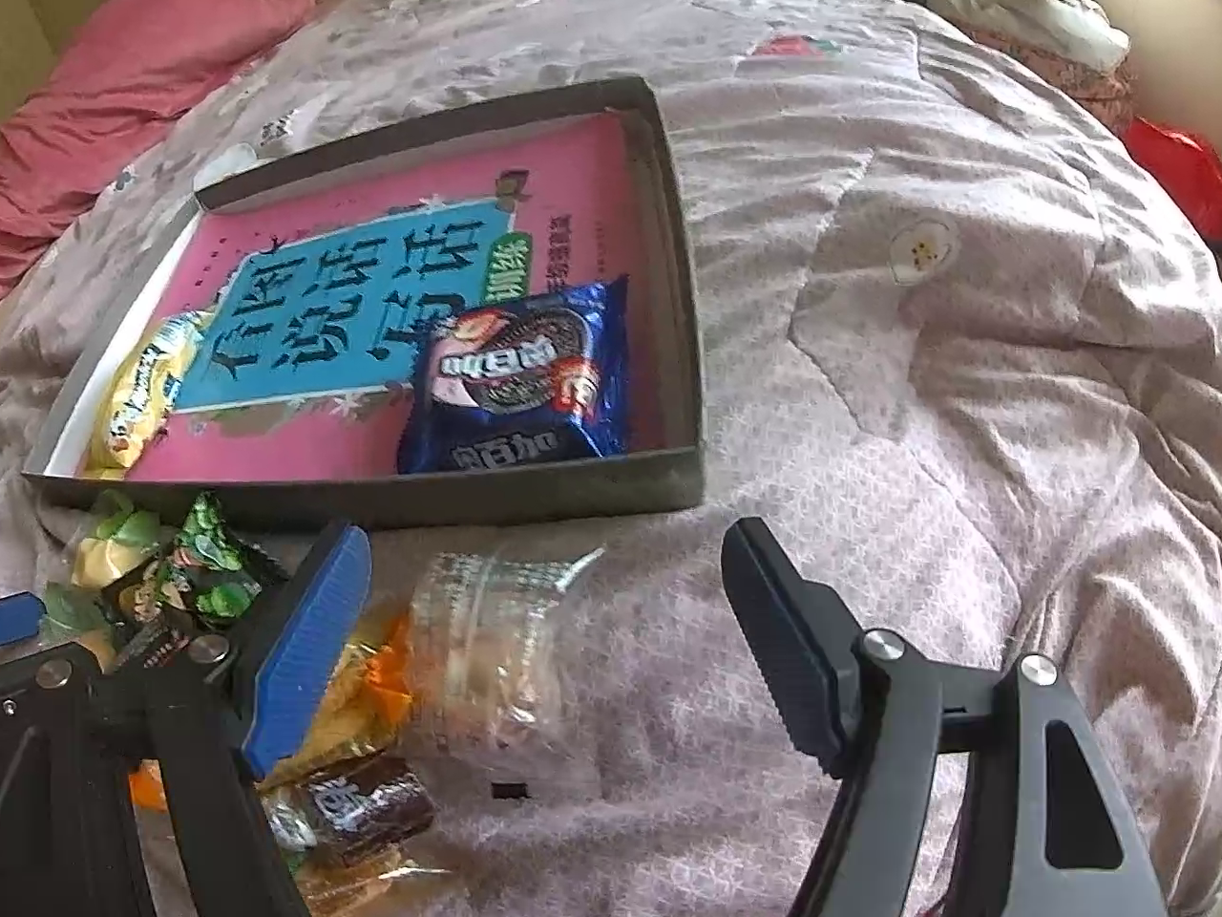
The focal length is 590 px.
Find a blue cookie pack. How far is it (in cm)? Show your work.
Location: (524, 369)
Opposite edges: (414, 390), (627, 365)
Apparent span = sqrt((627 - 414)**2 + (390 - 365)**2) = 214 px
Real span ~ 6.3 cm
Depth = focal length * real span / apparent span = 590 * 6.3 / 214 = 17.4 cm
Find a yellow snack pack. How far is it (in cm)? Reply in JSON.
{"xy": [147, 393], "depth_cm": 22.1}
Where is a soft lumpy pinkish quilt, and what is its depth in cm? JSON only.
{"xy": [939, 373], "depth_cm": 18.1}
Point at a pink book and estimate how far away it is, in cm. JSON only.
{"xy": [367, 211], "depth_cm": 30.3}
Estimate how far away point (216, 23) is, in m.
0.651
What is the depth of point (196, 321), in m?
0.263
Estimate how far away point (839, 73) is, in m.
0.307
